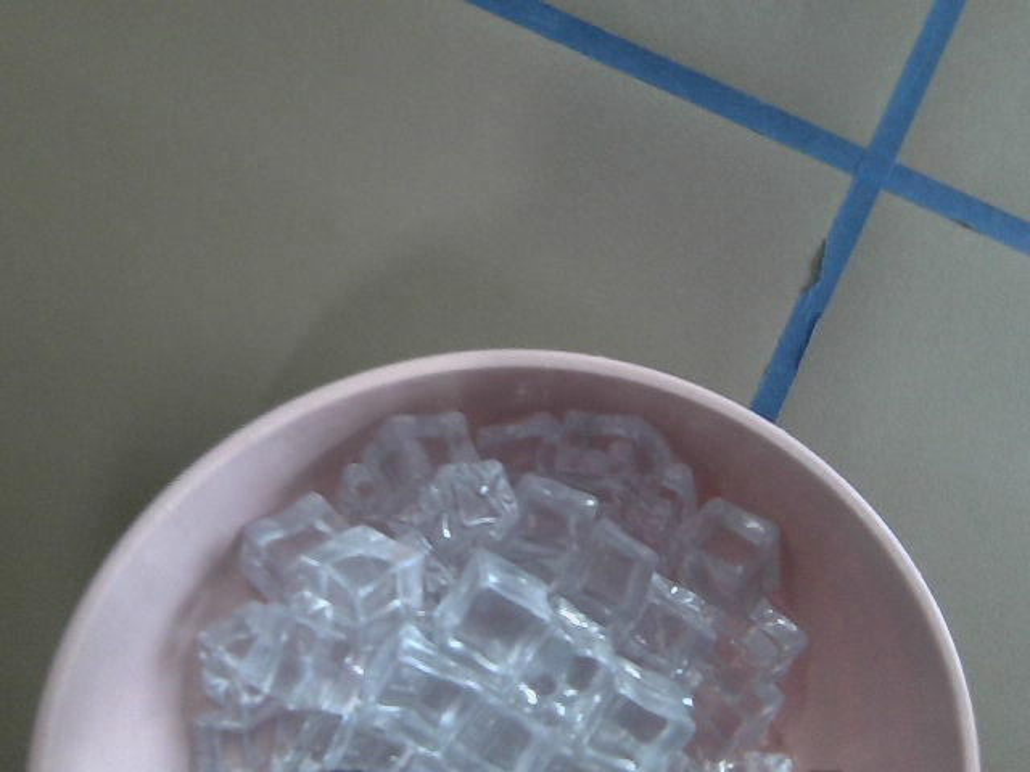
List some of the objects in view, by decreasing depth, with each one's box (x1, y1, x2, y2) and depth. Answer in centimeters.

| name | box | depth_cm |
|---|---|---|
| clear plastic ice cube | [689, 679, 784, 761] | 21.5 |
| clear plastic ice cube | [711, 598, 808, 690] | 21.3 |
| clear plastic ice cube | [676, 499, 779, 610] | 20.9 |
| clear plastic ice cube | [476, 412, 562, 481] | 20.9 |
| clear plastic ice cube | [620, 574, 716, 682] | 20.7 |
| clear plastic ice cube | [555, 410, 673, 495] | 20.7 |
| clear plastic ice cube | [193, 711, 344, 772] | 20.4 |
| clear plastic ice cube | [555, 519, 658, 640] | 20.3 |
| clear plastic ice cube | [499, 474, 597, 585] | 20.1 |
| clear plastic ice cube | [241, 494, 349, 600] | 20.1 |
| clear plastic ice cube | [415, 460, 518, 565] | 19.7 |
| clear plastic ice cube | [446, 698, 546, 772] | 19.5 |
| clear plastic ice cube | [365, 626, 480, 749] | 19.4 |
| clear plastic ice cube | [586, 661, 694, 769] | 19.3 |
| clear plastic ice cube | [513, 600, 616, 733] | 19.3 |
| clear plastic ice cube | [290, 526, 423, 642] | 19.3 |
| clear plastic ice cube | [435, 550, 550, 677] | 19.2 |
| clear plastic ice cube | [198, 603, 359, 716] | 19.2 |
| pink bowl | [31, 351, 980, 772] | 18.5 |

